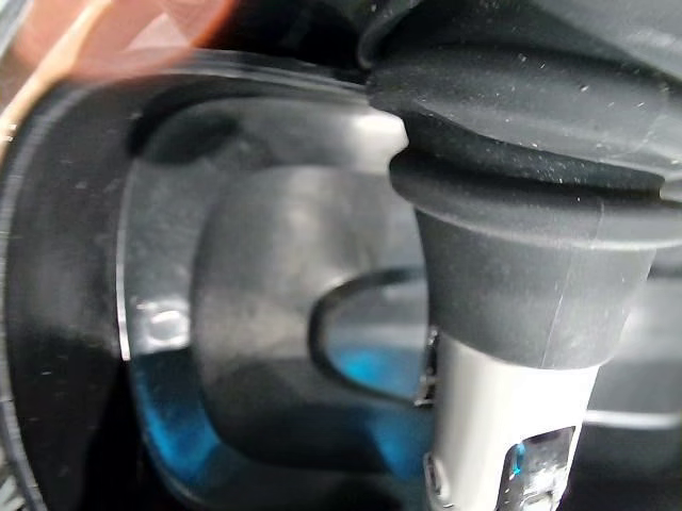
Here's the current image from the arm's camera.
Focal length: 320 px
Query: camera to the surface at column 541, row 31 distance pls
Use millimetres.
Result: 72mm.
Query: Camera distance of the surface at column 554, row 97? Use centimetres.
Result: 7.2cm.
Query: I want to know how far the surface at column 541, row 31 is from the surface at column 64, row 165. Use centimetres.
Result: 13.8cm.
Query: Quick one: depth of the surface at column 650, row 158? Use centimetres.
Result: 6.8cm.
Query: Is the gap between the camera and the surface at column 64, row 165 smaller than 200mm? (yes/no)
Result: Yes.
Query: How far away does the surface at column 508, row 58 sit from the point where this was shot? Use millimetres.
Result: 75mm.
